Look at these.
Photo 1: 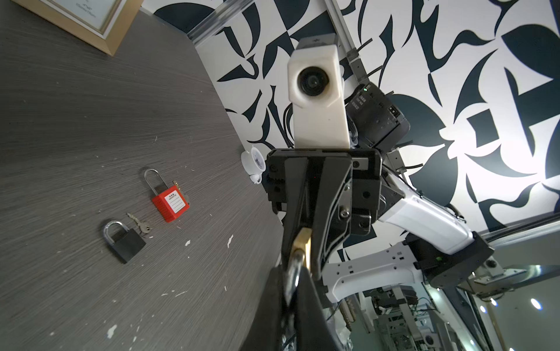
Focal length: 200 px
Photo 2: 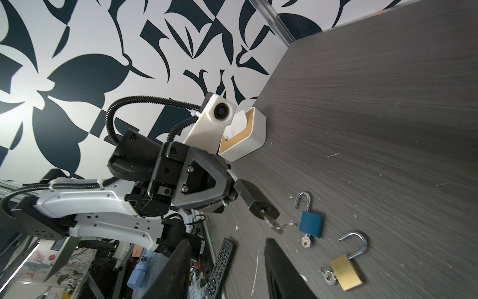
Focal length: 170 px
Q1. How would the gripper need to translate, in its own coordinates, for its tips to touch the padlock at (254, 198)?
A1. 0.020 metres to the right, 0.007 metres up and 0.030 metres forward

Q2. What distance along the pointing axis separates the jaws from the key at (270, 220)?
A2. 0.023 metres

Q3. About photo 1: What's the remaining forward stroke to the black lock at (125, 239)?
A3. 0.127 metres

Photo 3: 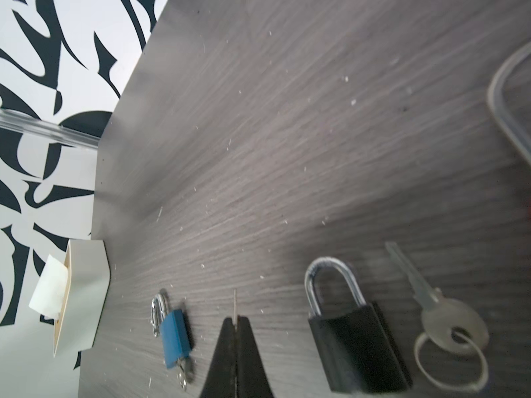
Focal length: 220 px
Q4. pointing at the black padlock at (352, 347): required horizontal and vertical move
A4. 0.048 metres to the right and 0.003 metres down

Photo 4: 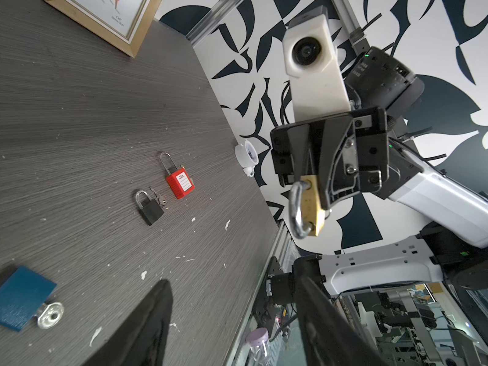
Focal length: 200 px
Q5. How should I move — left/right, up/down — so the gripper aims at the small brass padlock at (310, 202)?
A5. 0.052 metres to the right and 0.014 metres up

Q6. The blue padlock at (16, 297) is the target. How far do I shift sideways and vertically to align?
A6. 0.182 metres to the left and 0.077 metres down

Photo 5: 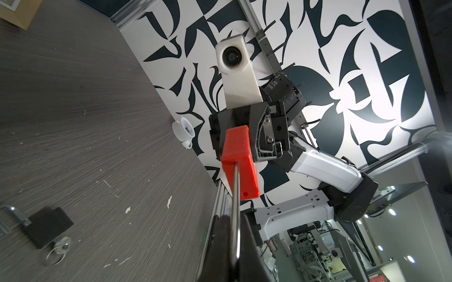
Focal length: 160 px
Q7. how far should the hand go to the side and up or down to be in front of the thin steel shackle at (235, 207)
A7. 0.003 metres to the right and 0.019 metres up

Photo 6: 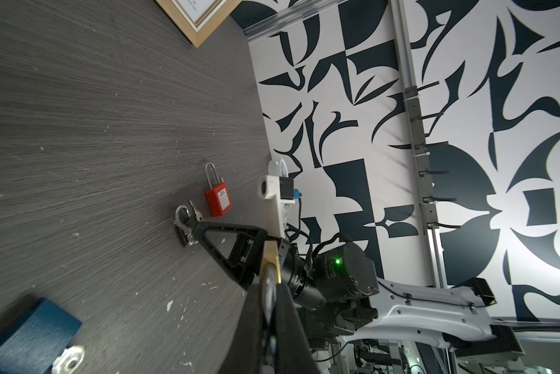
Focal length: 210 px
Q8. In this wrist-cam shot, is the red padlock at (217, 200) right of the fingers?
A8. no

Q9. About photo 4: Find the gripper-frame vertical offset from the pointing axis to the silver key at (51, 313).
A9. 0.106 metres down

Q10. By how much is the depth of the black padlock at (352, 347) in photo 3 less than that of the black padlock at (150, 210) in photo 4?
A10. 0.225 metres

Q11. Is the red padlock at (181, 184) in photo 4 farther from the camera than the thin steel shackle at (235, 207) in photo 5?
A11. yes

